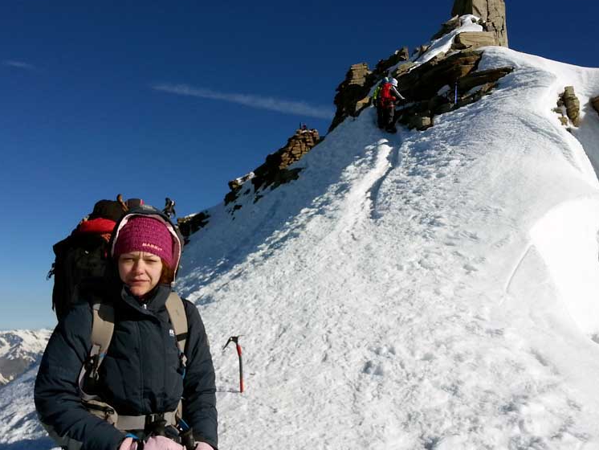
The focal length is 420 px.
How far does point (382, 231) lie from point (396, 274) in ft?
9.70

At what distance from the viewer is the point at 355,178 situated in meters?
19.2

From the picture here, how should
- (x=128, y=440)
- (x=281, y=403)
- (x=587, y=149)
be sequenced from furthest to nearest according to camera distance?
(x=587, y=149), (x=281, y=403), (x=128, y=440)

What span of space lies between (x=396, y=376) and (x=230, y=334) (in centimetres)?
488

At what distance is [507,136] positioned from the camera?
16.5m

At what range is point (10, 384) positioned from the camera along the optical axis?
13957mm

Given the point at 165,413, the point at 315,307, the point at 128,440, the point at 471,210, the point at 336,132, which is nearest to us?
the point at 128,440

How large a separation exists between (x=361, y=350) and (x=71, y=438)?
6.78 meters

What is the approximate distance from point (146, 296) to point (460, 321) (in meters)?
7.34

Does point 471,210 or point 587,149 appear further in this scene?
point 587,149

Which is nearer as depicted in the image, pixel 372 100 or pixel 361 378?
pixel 361 378

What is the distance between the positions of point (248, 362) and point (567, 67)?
73.7 ft

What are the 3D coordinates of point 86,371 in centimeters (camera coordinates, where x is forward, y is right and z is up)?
(298, -156, -107)

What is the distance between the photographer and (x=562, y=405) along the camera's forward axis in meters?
6.56

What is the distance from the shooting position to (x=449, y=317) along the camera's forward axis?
912cm

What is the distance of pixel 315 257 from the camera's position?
547 inches

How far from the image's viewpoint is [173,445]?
8.97ft

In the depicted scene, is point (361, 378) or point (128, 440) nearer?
point (128, 440)

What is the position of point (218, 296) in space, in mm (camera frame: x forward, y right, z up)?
(14081, -2790, -2430)

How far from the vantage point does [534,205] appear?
1221cm

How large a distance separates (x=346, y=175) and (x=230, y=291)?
345 inches

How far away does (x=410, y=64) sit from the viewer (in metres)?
31.9

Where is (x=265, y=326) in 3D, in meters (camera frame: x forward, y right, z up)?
(10.88, -0.91, -2.63)
